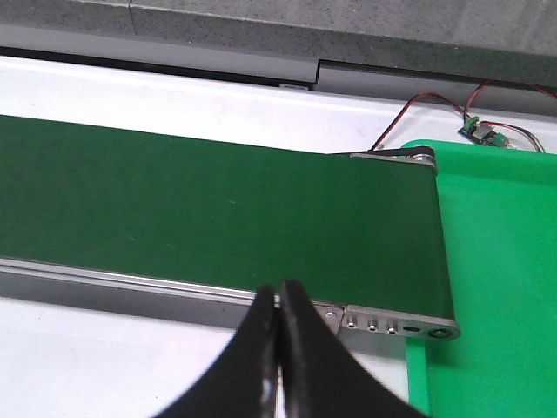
the surface at (351, 136)–the surface at (195, 121) distance: 188mm.
the surface at (548, 119) depth (from camera): 547mm.
the surface at (195, 121) camera distance: 518mm.
the surface at (499, 110) depth: 557mm.
the surface at (351, 136) depth (from camera): 513mm.
closer to camera (the surface at (40, 153) vs the surface at (290, 99)): The surface at (40, 153).
d(the surface at (465, 306), the surface at (499, 110)): 303mm.
